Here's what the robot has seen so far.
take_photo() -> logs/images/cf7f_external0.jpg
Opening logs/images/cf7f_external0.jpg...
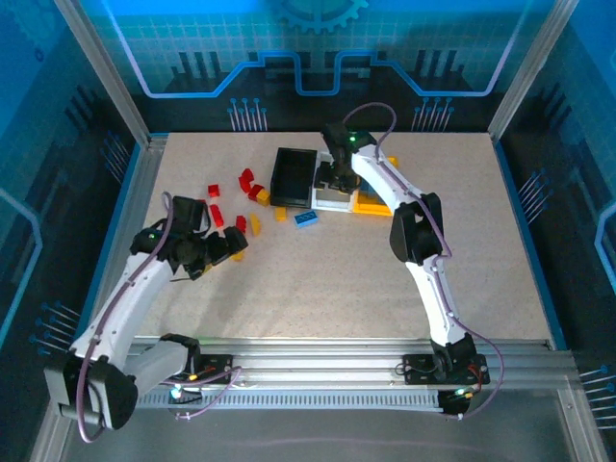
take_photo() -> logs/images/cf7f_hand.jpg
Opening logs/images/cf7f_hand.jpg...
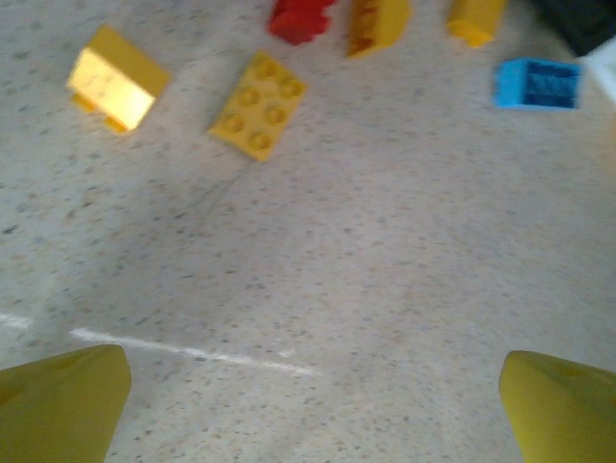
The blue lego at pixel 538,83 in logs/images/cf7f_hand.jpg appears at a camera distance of 264 millimetres.
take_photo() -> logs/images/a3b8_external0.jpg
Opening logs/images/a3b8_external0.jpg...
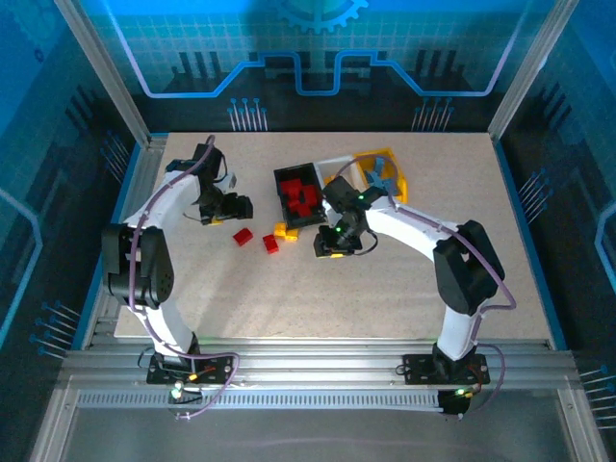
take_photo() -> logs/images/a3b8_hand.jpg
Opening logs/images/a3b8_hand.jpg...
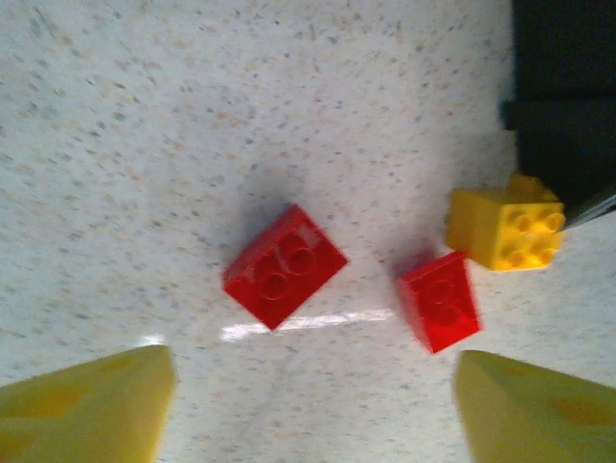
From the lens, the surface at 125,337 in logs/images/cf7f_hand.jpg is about 208 millimetres away.
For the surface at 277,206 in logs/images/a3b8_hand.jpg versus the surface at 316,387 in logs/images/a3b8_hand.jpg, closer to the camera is the surface at 277,206 in logs/images/a3b8_hand.jpg.
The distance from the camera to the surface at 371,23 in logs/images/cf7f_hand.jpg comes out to 206 millimetres.
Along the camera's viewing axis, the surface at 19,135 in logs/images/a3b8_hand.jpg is 145 millimetres out.
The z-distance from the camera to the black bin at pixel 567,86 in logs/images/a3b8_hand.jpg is 159 millimetres.
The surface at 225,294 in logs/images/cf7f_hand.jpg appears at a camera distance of 226 millimetres.
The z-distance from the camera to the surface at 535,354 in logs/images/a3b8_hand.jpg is 244 millimetres.
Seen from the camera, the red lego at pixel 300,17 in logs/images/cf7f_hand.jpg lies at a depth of 181 millimetres.
